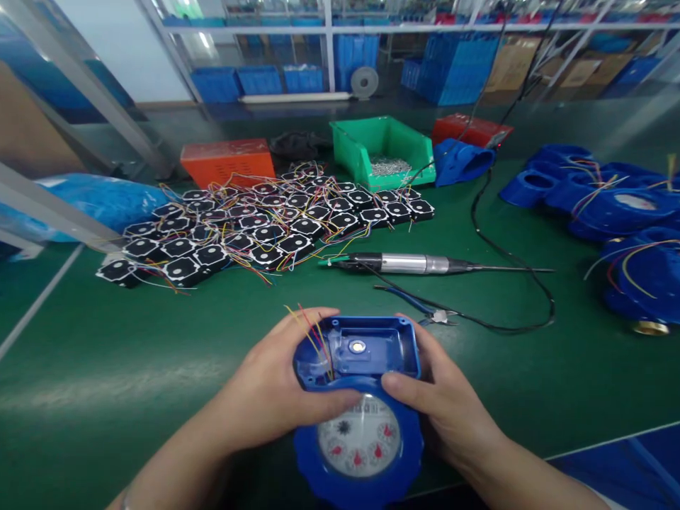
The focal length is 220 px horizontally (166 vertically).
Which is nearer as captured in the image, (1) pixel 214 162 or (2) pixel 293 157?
(1) pixel 214 162

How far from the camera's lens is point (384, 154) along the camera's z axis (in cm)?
61.1

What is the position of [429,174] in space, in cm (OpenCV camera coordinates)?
(19.1, -22.7, 46.9)

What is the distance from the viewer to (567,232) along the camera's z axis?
1.321 ft

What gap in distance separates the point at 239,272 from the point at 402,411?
301 millimetres

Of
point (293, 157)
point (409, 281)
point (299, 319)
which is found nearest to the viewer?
point (299, 319)

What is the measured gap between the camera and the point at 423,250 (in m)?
0.383

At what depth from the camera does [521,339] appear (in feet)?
0.898

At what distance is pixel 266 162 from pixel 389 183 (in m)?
0.255

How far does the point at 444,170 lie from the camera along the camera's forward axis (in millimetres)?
478

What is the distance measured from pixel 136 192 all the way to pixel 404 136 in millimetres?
557

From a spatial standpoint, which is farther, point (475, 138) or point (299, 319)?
point (475, 138)

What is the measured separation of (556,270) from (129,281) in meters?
0.649

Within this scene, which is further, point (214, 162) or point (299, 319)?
point (214, 162)

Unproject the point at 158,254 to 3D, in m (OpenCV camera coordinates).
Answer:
(-0.280, 0.000, 0.359)

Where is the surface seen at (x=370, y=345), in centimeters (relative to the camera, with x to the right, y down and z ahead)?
(3.1, 12.3, 22.7)

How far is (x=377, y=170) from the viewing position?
493 millimetres

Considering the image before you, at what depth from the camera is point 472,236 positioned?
15.74 inches

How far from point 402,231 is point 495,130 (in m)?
0.412

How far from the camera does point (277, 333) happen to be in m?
0.180

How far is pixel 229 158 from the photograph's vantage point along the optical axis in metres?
0.442

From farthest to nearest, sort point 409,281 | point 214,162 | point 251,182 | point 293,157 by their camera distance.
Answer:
point 293,157
point 251,182
point 214,162
point 409,281

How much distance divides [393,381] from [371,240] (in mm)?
297
